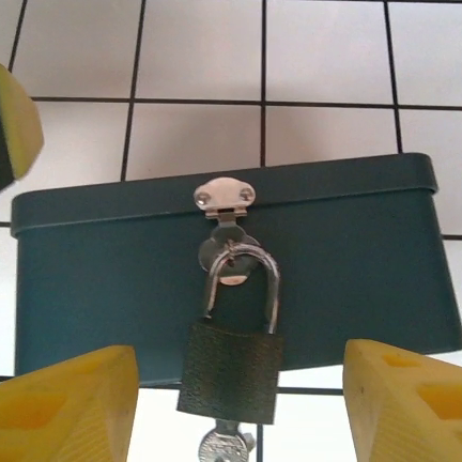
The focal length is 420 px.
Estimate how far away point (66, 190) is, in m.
0.162
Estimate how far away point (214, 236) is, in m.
0.155
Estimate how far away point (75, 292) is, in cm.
15.4
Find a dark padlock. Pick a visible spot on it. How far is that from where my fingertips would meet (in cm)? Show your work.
Where the fingertips would meet: at (238, 365), depth ≈ 9.3 cm
Dark padlock: at (231, 368), depth ≈ 13.2 cm
Forward = object depth − fingertip depth = 13.2 − 9.3 = 3.9 cm
Right of the fingertips ≈ -0.1 cm
Down from the fingertips ≈ 1.5 cm
Total distance = √(forward² + right² + down²) = √(3.9² + (-0.1)² + 1.5²) = 4.2 cm
